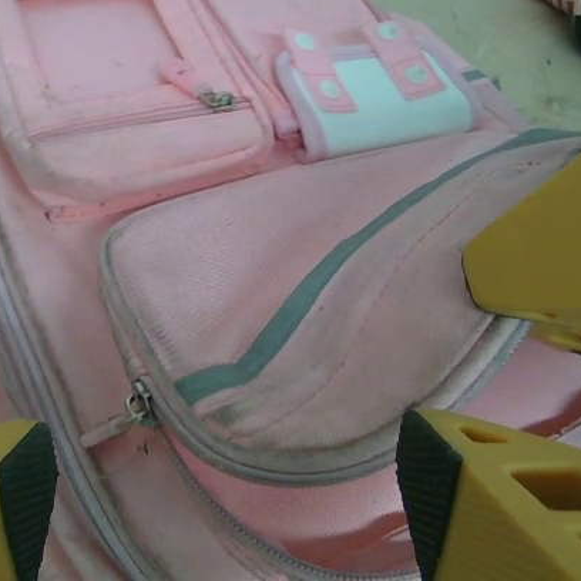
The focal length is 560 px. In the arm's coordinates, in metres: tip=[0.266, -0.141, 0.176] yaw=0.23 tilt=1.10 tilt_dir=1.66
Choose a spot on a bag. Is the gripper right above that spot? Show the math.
Bag: pixel (198, 221)
Where the gripper would land: (146, 530)
Error right in the image ≈ 0.008 m
Error up in the image ≈ 0.098 m
Image right, in the arm's axes = (cos(yaw), sin(yaw)) = (cos(0.23), sin(0.23)) = (0.974, 0.228)
Image up, in the arm's axes = (-sin(yaw), cos(yaw)) = (-0.228, 0.974)
Move = error right × image right + error up × image up = 0.008 × (0.974, 0.228) + 0.098 × (-0.228, 0.974) = (-0.015, 0.097) m
Goal = tip + move = (0.266, -0.141) + (-0.015, 0.097) = (0.251, -0.044) m
Length of the move = √((-0.015)² + 0.097²) = 0.098 m
Lined up (within 0.02 m)? 0.098 ≥ 0.02, so no
